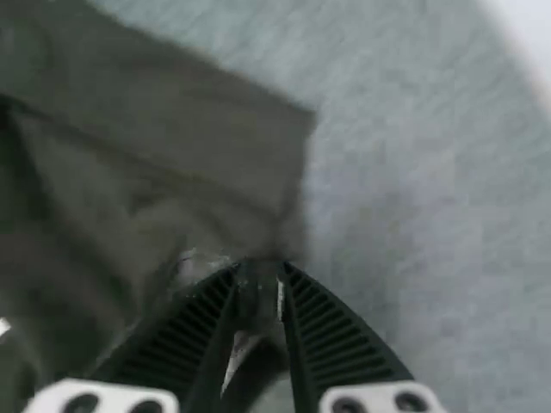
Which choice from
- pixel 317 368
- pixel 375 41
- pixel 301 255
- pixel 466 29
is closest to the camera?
pixel 317 368

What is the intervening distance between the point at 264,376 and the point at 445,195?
140mm

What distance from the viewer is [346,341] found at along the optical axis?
0.308ft

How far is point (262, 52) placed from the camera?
18.8cm

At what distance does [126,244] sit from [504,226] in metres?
0.21

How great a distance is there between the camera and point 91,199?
153 mm

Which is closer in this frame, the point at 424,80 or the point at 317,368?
the point at 317,368

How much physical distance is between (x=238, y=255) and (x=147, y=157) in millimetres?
55

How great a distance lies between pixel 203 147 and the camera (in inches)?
6.56

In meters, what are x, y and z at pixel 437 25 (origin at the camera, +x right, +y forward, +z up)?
(0.092, 0.233, 0.109)

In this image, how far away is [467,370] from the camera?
0.701ft

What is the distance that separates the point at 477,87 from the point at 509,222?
0.09 m

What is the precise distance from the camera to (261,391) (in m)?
0.16

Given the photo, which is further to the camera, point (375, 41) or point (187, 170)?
point (375, 41)

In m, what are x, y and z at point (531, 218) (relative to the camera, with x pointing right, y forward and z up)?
(0.156, 0.246, -0.008)

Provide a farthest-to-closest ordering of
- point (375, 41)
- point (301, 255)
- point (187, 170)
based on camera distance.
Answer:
point (375, 41), point (301, 255), point (187, 170)

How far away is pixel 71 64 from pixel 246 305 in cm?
12.2

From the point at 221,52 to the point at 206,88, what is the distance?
0.073 feet

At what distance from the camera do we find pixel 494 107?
0.24 meters

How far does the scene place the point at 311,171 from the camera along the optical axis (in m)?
0.19

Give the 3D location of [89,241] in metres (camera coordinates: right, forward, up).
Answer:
(-0.075, 0.151, -0.013)

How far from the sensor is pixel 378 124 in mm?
210
